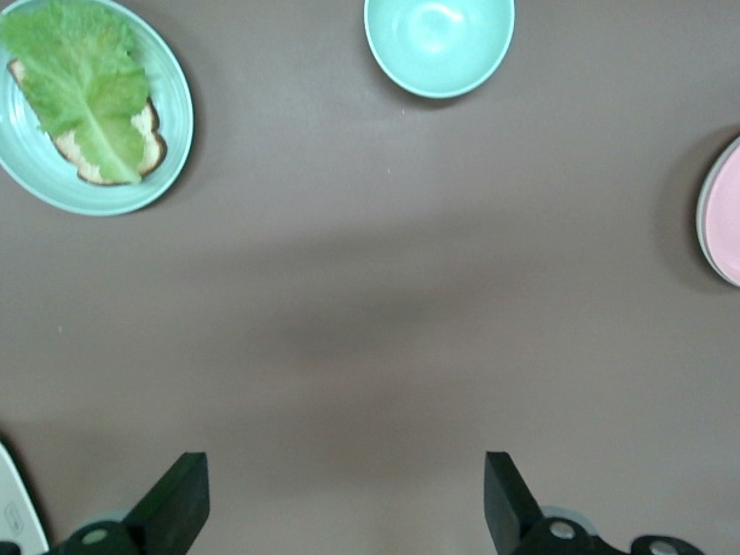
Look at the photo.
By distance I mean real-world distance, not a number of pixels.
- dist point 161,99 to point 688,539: 86.4 cm
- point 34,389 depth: 54.0 cm
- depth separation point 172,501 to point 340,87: 35.5 cm
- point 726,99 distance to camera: 49.6 cm
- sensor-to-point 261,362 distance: 54.4 cm
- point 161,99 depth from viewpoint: 46.9 cm
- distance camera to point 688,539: 63.5 cm
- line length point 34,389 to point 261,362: 26.4 cm
